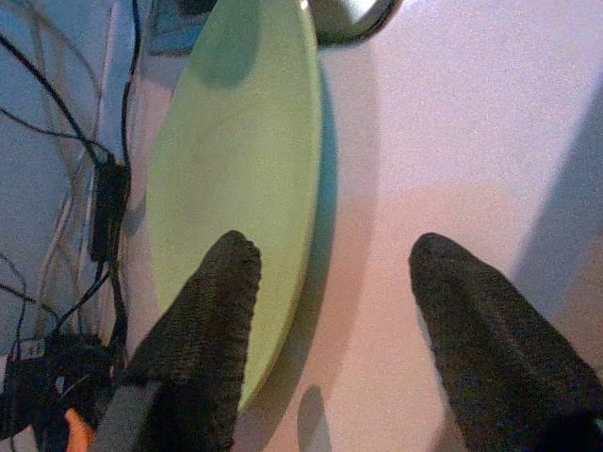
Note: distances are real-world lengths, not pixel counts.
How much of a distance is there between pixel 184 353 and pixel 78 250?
0.558 meters

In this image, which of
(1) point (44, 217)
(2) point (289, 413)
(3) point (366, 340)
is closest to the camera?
(3) point (366, 340)

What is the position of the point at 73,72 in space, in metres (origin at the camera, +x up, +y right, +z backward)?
(0.190, -0.284, -0.461)

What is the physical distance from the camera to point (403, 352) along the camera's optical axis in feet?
0.386

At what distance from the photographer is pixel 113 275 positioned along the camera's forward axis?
0.481 metres

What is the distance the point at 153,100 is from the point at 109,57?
9.8 cm

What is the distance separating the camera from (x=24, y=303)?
52.6cm

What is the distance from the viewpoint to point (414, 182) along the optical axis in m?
0.121

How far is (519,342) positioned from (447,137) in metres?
0.068

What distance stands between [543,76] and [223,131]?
177 millimetres

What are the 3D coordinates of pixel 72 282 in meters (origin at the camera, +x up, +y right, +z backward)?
(-0.078, -0.336, -0.545)

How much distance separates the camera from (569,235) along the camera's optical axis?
85 mm

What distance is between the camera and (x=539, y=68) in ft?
0.306

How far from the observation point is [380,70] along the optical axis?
0.136 meters

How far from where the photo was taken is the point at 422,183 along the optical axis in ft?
0.388

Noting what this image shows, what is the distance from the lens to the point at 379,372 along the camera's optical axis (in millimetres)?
126

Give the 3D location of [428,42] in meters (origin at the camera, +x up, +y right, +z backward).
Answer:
(0.059, 0.039, -0.120)

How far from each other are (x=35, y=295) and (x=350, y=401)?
1.827ft

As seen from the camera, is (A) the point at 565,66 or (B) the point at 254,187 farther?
(B) the point at 254,187

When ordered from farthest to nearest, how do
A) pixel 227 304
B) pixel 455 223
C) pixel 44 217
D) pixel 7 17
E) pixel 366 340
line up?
pixel 44 217 → pixel 7 17 → pixel 366 340 → pixel 455 223 → pixel 227 304

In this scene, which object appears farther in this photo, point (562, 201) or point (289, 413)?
point (289, 413)

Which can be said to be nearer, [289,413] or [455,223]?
[455,223]

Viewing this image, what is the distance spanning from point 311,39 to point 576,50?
3.40 inches
